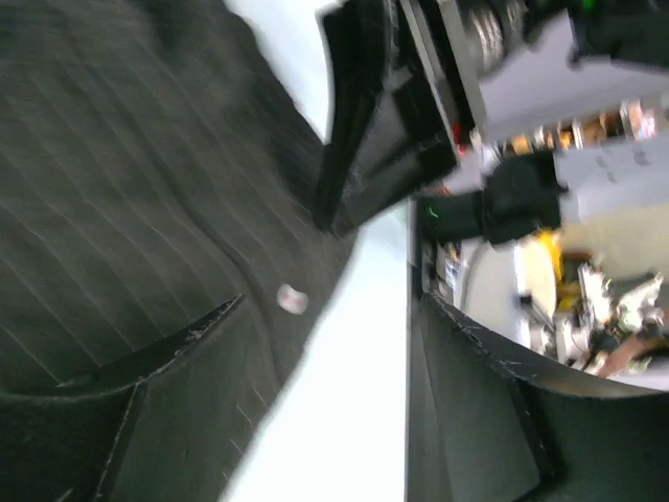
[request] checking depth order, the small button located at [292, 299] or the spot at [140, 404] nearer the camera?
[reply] The spot at [140, 404] is the nearer one.
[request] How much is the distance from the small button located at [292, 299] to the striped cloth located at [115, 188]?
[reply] 4.5in or so.
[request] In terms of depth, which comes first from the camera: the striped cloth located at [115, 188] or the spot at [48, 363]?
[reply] The closer one is the spot at [48, 363].
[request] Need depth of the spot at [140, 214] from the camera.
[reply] Somewhere near 6.9in.
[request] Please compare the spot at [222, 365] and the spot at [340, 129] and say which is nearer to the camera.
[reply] Looks like the spot at [222, 365].
